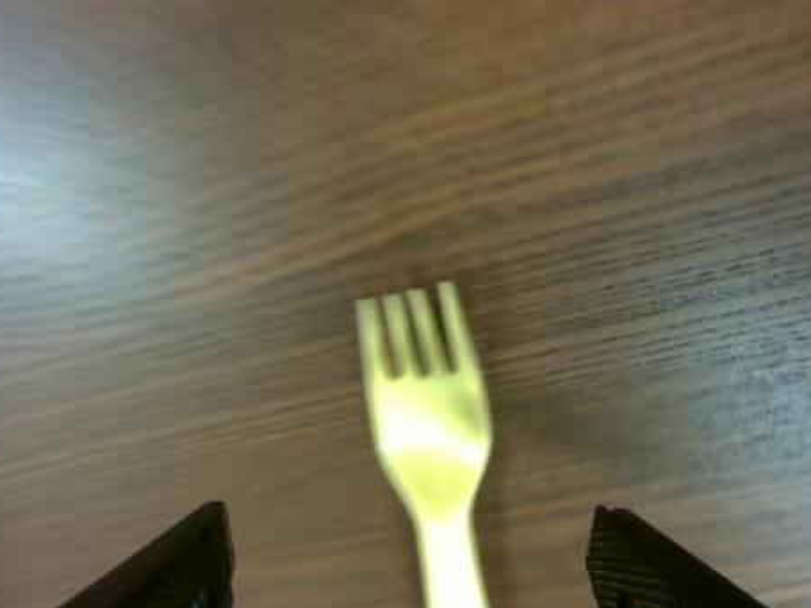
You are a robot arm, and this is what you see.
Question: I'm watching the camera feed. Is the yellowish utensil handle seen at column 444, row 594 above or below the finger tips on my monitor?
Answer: below

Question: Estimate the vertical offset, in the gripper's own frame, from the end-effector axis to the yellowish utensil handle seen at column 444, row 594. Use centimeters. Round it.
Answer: down: 6 cm

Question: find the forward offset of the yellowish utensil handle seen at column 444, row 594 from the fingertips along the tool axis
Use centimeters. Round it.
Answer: around 4 cm

